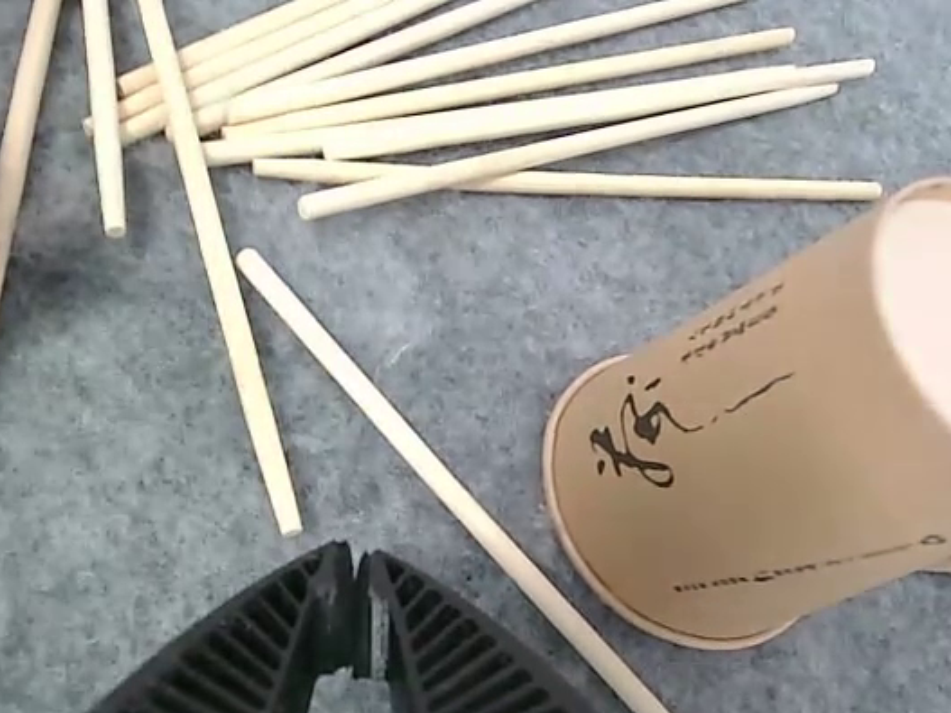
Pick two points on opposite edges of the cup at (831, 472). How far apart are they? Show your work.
True span ≈ 5.2 cm
Edges: (731, 296), (892, 579)
Apparent span = √((892 − 731)² + (579 − 296)²) = 326 px
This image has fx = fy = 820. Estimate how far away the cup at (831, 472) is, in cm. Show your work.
Depth = focal length × true span / apparent span = 820 × 5.2 / 326 = 13.1 cm
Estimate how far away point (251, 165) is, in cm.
18.8
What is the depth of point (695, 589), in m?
0.159
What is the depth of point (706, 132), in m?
0.231
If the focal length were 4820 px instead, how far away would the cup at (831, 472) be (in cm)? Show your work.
Depth = focal length × true span / apparent span = 4820 × 5.2 / 326 = 76.9 cm
